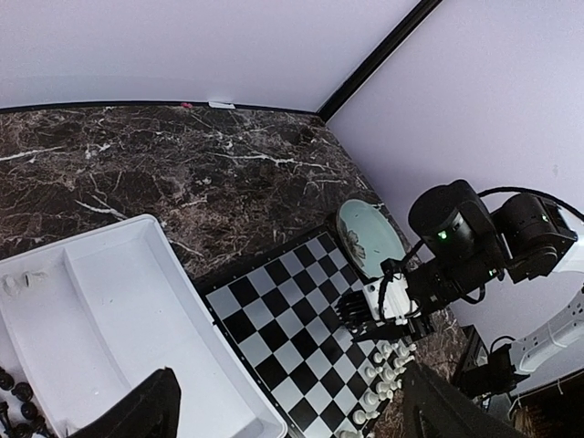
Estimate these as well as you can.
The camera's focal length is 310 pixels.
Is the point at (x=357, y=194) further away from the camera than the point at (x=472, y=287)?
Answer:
yes
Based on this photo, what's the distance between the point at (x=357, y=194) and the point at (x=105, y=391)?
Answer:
608mm
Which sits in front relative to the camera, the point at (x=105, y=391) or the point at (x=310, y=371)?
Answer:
the point at (x=105, y=391)
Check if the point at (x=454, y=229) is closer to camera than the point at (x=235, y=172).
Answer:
yes
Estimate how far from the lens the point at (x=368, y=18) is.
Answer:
597mm
